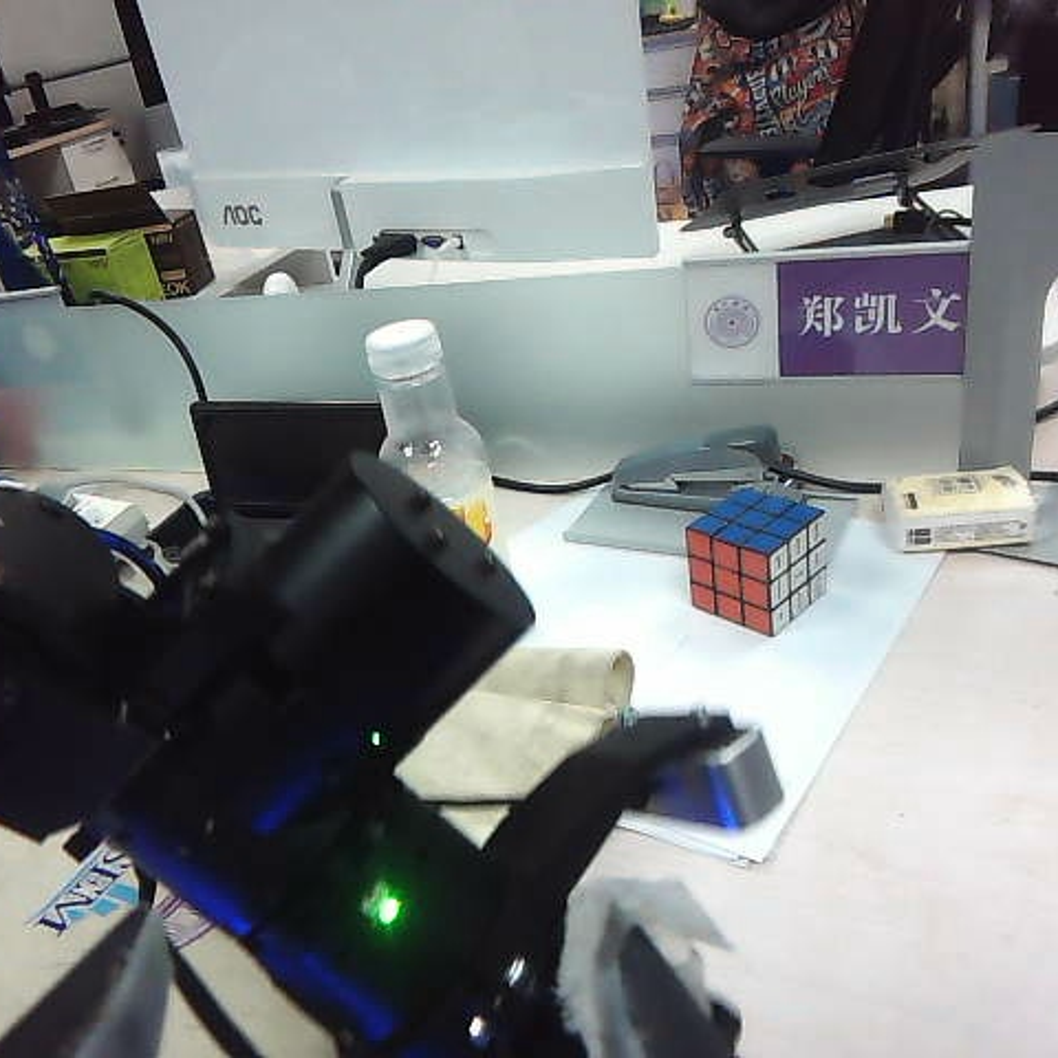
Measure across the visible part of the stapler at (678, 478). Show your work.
True size ≈ 12.1 cm
Endpoints: (614, 494), (779, 454)
Apparent size = sqrt((779 - 614)^2 + (494 - 454)^2) = 170 px
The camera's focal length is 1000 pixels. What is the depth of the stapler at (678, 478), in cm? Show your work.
Depth = focal length * true size / apparent size = 1000 * 12.1 / 170 = 71.2 cm
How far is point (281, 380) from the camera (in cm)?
85.1
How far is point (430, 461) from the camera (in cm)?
57.1
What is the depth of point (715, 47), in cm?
269.4
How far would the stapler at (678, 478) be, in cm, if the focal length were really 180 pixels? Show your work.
Depth = focal length * true size / apparent size = 180 * 12.1 / 170 = 12.8 cm
